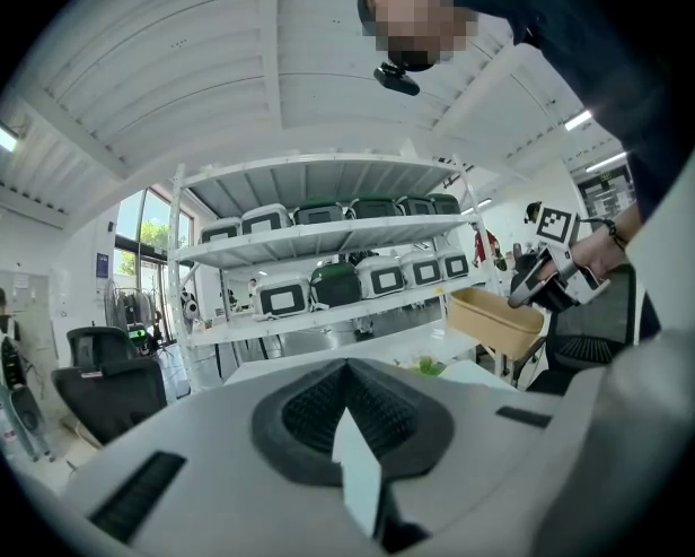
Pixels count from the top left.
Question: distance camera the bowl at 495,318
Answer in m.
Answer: Approximately 0.191 m.

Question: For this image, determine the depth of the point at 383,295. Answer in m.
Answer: Approximately 1.009 m.

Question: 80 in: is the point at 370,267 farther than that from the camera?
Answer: Nope.

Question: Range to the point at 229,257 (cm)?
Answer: Approximately 88.0 cm.

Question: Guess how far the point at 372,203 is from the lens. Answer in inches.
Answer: Approximately 37.5 in.

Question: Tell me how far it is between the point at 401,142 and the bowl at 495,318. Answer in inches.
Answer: Approximately 86.7 in.

